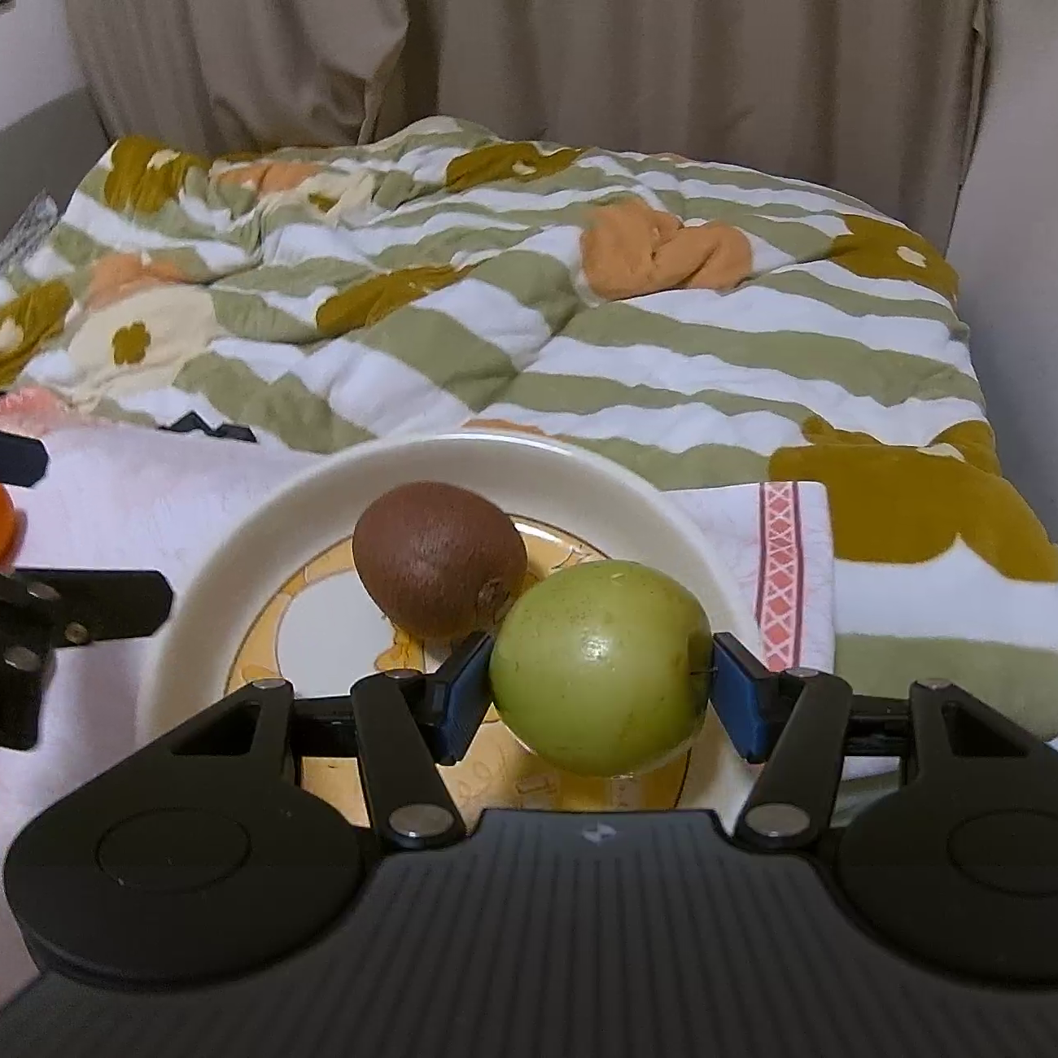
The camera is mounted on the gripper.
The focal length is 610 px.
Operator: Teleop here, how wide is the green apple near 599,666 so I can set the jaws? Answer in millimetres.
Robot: Probably around 46 millimetres.
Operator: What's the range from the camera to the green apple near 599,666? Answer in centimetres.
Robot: Around 11.3 centimetres.
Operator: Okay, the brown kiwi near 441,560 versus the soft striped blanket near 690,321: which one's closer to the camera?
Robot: I'd say the brown kiwi.
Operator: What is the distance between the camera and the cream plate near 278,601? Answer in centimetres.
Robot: The cream plate near 278,601 sits about 20.6 centimetres away.
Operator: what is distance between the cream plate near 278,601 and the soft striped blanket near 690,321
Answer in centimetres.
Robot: Roughly 55.6 centimetres.
